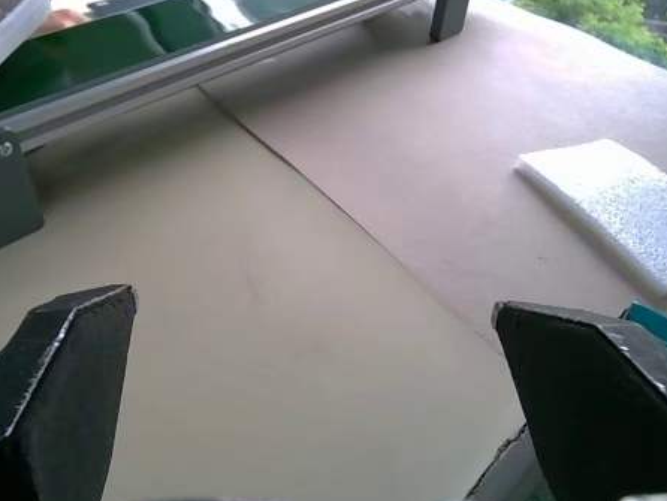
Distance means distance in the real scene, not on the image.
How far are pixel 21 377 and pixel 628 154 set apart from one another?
45.2cm

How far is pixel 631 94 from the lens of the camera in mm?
523

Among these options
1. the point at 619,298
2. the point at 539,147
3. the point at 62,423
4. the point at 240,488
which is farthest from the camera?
the point at 539,147

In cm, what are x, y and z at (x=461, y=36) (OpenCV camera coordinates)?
(12.2, -20.6, 59.4)

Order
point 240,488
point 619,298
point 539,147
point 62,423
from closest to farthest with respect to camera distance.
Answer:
point 62,423 < point 240,488 < point 619,298 < point 539,147

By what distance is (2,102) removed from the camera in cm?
30.7

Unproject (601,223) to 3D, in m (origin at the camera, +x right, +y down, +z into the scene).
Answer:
(0.161, -0.016, 0.373)

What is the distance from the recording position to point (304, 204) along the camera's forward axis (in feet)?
1.254

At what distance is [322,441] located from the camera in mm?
253

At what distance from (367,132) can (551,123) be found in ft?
0.475

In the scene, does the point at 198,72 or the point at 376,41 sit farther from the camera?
the point at 376,41

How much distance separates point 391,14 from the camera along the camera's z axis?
61.9 cm

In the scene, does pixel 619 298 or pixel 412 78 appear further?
pixel 412 78

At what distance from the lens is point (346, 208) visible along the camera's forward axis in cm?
38.2

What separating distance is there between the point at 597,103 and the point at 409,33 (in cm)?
18.6

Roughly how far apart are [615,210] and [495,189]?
0.072 m

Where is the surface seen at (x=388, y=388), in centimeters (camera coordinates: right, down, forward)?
(2.5, 6.4, 27.8)

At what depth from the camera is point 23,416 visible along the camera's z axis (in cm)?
5.6

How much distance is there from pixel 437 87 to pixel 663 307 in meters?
0.264

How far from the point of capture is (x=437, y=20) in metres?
0.570

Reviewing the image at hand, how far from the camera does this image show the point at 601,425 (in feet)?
0.249

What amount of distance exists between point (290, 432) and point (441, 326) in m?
0.101

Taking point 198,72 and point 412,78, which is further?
point 412,78
